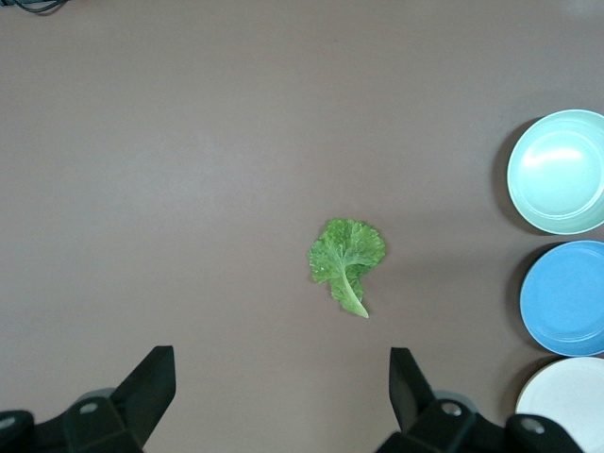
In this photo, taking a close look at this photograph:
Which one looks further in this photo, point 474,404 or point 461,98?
point 474,404

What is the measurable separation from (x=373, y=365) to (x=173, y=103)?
1.881ft

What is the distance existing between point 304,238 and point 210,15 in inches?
15.80

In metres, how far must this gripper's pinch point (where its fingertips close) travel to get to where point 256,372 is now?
0.54

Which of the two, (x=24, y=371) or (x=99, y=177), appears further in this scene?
(x=24, y=371)

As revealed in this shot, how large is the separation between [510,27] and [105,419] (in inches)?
28.79

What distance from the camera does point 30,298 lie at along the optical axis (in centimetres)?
65.7

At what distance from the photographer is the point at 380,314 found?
0.64 metres

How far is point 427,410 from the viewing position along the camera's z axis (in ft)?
0.36

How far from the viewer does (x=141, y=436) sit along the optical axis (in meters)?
0.12

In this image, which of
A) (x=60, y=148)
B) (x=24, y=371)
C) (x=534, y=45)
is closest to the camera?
(x=534, y=45)

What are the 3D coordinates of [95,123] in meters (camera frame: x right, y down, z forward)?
(-0.359, -0.184, 0.622)

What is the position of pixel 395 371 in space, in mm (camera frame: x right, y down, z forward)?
(34, 53, 138)

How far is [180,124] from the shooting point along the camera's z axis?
0.62 meters

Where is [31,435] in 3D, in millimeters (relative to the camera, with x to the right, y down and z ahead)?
(-75, 56, 99)

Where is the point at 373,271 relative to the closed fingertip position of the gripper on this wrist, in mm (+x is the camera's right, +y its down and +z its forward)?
(129, 8, 471)

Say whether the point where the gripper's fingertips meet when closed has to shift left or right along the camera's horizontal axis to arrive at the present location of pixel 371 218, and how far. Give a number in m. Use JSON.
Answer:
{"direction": "right", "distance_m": 0.124}

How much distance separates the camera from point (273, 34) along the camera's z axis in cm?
60.0

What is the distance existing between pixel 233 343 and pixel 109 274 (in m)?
0.25

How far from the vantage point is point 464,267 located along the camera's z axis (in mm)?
630

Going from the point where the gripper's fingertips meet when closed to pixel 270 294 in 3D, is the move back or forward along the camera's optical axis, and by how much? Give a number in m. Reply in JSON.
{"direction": "forward", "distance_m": 0.480}

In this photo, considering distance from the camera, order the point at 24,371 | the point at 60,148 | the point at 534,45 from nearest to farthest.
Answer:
the point at 534,45 → the point at 60,148 → the point at 24,371

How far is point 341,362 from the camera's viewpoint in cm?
65.3

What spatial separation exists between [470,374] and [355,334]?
218 mm

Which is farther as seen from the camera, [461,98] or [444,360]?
[444,360]

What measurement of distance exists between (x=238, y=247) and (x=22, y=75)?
0.47 meters

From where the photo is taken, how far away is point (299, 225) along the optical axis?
63.1 centimetres
